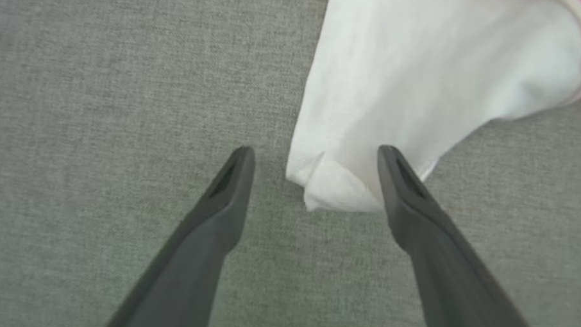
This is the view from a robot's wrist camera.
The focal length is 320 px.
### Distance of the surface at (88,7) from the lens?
12.7 cm

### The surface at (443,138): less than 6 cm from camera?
No

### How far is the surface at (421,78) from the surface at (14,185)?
16.6 cm

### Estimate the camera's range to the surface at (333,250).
12.2 cm

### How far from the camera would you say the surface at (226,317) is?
12.5 cm

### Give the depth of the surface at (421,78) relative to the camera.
11.3 cm

